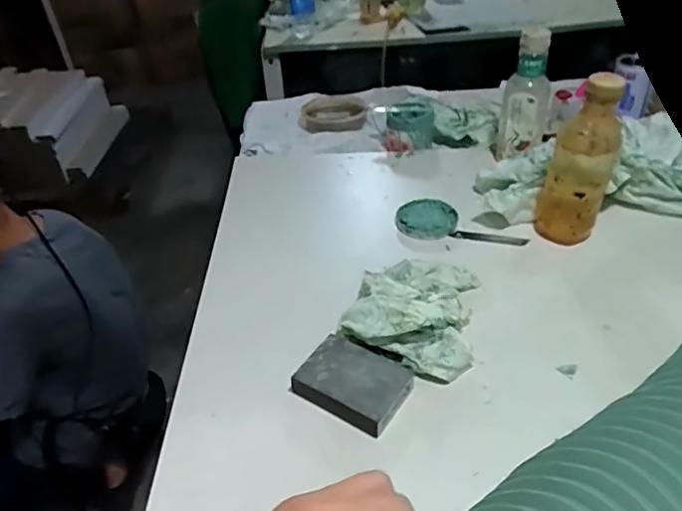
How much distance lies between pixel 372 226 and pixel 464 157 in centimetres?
22.1

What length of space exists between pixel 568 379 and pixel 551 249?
22.0cm

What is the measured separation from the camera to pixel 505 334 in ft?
1.96

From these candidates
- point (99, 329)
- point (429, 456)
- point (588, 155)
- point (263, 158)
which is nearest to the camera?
point (429, 456)

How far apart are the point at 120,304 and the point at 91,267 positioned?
10.2cm

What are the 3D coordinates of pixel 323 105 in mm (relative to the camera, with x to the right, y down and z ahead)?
(-37, -312, 1151)

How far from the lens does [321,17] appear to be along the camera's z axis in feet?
5.46

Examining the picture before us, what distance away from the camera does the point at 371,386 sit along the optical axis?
1.676 ft

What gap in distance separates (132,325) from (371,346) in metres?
0.81

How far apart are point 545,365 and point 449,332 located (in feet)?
0.34

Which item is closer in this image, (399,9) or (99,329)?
(99,329)

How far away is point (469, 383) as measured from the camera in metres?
0.54

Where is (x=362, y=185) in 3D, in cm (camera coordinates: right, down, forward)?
(3.4, -11.0, 86.6)

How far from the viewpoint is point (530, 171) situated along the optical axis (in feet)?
2.51

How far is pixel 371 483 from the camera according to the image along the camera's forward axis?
29.0cm

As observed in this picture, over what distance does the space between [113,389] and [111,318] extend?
5.87 inches

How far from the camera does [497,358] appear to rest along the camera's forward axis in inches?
22.41

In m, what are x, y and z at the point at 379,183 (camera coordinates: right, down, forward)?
(0.061, -0.114, 0.871)

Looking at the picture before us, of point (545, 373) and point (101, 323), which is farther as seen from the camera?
point (101, 323)

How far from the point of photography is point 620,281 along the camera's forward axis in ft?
2.11

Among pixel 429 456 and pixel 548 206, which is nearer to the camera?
pixel 429 456

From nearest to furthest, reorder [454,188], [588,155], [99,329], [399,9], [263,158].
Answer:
[588,155], [454,188], [263,158], [99,329], [399,9]

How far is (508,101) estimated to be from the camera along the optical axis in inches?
32.25
